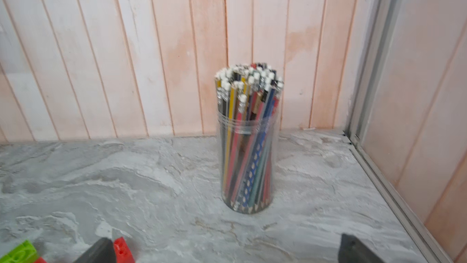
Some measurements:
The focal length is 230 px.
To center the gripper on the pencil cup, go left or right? right
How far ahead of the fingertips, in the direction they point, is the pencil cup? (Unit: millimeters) 181
